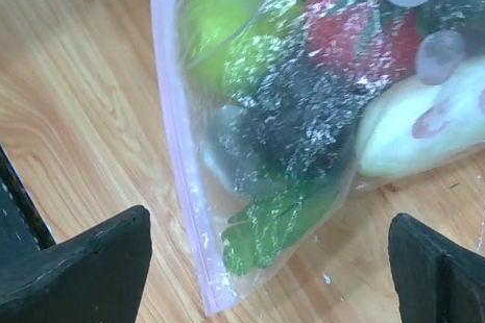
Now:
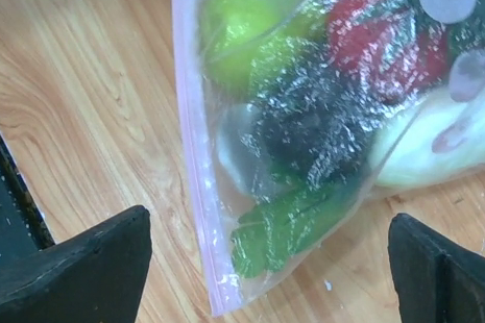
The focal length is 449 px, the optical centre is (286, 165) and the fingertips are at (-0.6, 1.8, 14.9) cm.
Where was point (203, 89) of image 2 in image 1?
[186, 95]
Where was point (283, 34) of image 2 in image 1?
[250, 34]
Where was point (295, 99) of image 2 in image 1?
[267, 97]
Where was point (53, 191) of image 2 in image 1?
[58, 205]
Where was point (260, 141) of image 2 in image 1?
[237, 140]
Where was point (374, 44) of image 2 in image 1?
[340, 35]
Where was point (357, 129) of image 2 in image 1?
[330, 121]
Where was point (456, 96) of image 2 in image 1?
[426, 79]
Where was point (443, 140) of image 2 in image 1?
[423, 124]
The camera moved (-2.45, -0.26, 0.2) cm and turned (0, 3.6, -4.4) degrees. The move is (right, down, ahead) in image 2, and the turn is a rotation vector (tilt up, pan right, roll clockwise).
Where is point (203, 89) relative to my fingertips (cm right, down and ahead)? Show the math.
In image 1: (186, 95)
Lens distortion: small
Corrected for the turn = (186, 95) rotated by (0, -3.6, 4.4) degrees = (162, 85)
Shift in x = 162 - 203 = -41 px
Pixels from centre = 162 - 286 = -124 px
Depth = (focal length × move right - pixels from centre × move ahead) / shift = (449 × (-2.45) - (-124) × 0.2) / (-41) = (-1100.05 - (-24.8)) / (-41) = -1075.25 / (-41) = 26.2 cm
Right of the camera = (x - centre x) × depth / focal length = (203 - 286) × 26.2 / 449 = -4.8 cm
Down from the camera = (y - centre y) × depth / focal length = (89 - 165) × 26.2 / 449 = -4.4 cm
From the fingertips = (right, down, depth) - fingertips = (-4.8, -4.4, 26.2) - (-0.6, 1.8, 14.9) = (-4.2, -6.2, 11.3) cm
Would closing now pinch that exact spot? no
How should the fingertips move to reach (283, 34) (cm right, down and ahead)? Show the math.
In image 1: (250, 34)
Lens distortion: small
Corrected for the turn = (250, 34) rotated by (0, -3.6, 4.4) degrees = (232, 30)
Shift in x = 232 - 283 = -51 px
Pixels from centre = 232 - 286 = -54 px
Depth = (focal length × move right - pixels from centre × move ahead) / shift = (449 × (-2.45) - (-54) × 0.2) / (-51) = (-1100.05 - (-10.8)) / (-51) = -1089.25 / (-51) = 21.4 cm
Right of the camera = (x - centre x) × depth / focal length = (283 - 286) × 21.4 / 449 = -0.1 cm
Down from the camera = (y - centre y) × depth / focal length = (34 - 165) × 21.4 / 449 = -6.2 cm
From the fingertips = (right, down, depth) - fingertips = (-0.1, -6.2, 21.4) - (-0.6, 1.8, 14.9) = (0.5, -8.0, 6.5) cm
Would closing now pinch that exact spot? no
